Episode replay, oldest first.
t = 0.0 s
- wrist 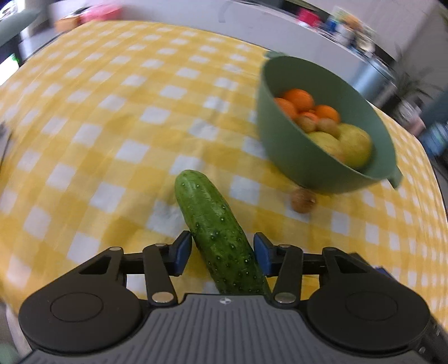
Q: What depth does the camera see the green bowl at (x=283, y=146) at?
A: approximately 18.4 cm
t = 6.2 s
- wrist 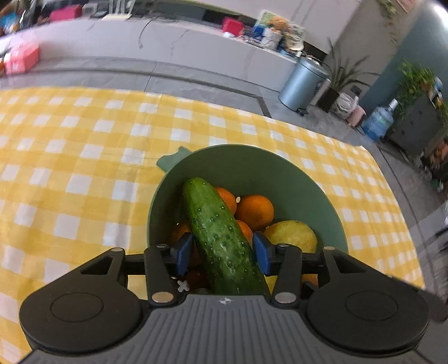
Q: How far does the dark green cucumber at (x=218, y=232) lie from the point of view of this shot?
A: approximately 13.3 cm
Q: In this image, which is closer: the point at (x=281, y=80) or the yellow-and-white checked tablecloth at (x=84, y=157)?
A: the yellow-and-white checked tablecloth at (x=84, y=157)
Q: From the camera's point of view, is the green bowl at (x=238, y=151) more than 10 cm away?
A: yep
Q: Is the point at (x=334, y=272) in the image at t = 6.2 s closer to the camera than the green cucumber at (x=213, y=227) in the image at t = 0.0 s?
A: yep
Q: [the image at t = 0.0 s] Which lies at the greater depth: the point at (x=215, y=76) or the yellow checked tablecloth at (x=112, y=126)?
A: the point at (x=215, y=76)
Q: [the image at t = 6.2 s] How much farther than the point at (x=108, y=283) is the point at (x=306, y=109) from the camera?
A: approximately 152.8 cm
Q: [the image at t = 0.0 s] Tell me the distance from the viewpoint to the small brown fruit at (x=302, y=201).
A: approximately 19.7 cm
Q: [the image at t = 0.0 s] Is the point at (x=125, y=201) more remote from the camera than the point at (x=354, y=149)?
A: nope
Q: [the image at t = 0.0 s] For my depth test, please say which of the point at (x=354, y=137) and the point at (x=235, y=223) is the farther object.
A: the point at (x=354, y=137)
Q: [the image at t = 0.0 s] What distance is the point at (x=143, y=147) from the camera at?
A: approximately 20.4 cm
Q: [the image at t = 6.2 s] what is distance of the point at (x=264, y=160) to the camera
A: approximately 20.3 cm
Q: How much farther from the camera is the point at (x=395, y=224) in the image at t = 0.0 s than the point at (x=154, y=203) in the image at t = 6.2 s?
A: 11.8 cm
